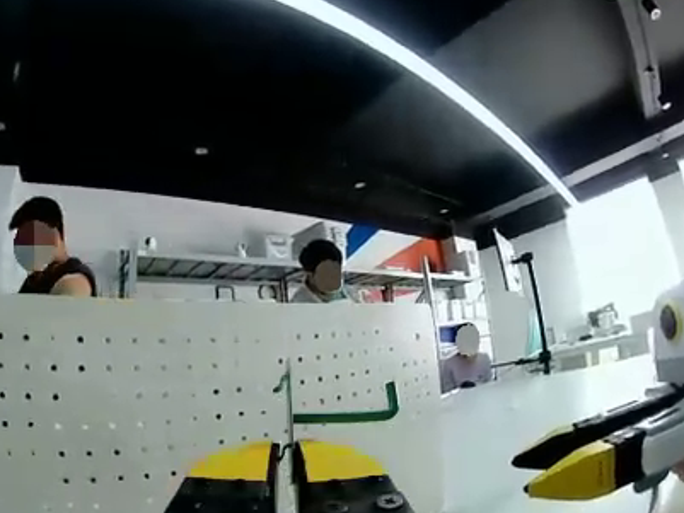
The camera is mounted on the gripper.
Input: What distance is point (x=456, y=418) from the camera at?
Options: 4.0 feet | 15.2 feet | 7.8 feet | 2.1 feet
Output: 4.0 feet
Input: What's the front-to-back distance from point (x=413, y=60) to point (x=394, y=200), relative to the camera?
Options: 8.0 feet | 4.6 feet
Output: 8.0 feet
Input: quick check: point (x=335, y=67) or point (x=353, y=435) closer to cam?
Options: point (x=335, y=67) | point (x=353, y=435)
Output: point (x=353, y=435)
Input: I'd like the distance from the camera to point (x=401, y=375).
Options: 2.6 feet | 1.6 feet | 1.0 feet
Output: 1.6 feet
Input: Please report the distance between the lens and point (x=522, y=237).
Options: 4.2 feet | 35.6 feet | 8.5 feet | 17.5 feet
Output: 17.5 feet
